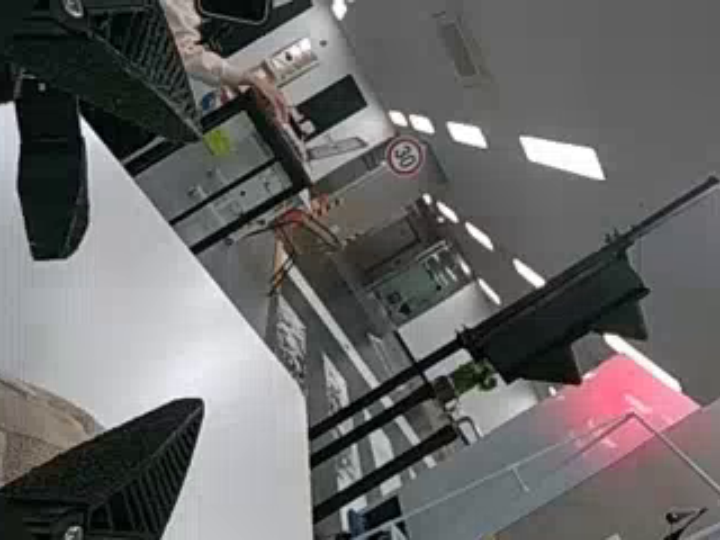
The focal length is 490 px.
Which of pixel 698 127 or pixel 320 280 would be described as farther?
pixel 320 280

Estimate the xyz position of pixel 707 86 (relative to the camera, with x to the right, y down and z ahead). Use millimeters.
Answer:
(1848, -977, 2433)

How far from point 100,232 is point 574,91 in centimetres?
378.9

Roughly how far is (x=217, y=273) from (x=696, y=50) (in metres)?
3.046

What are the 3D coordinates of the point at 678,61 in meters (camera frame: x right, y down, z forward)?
(1.752, -1.148, 2.531)

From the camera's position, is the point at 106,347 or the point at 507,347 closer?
the point at 106,347

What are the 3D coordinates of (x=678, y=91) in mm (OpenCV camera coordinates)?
(1821, -1025, 2632)

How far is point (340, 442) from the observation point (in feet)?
7.735

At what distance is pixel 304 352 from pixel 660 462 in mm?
2773

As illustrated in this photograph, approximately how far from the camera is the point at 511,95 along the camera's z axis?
4432mm

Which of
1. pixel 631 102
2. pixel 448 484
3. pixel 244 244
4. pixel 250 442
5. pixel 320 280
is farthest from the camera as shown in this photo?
pixel 320 280

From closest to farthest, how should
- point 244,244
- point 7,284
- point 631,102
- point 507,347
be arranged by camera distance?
point 7,284 < point 507,347 < point 631,102 < point 244,244

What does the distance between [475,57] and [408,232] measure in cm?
361.3

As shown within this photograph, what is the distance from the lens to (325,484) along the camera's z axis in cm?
289.4

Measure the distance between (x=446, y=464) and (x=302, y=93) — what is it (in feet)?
21.304

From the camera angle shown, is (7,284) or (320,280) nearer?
(7,284)

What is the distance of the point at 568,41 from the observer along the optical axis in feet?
10.834

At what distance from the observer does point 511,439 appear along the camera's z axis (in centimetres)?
249.0

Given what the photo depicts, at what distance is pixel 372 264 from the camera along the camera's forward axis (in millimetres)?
7976

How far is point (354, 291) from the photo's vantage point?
8.082m

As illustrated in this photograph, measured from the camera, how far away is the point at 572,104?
3.649m

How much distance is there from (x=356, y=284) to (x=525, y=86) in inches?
179.44

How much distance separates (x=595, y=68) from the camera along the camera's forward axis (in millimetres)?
3201
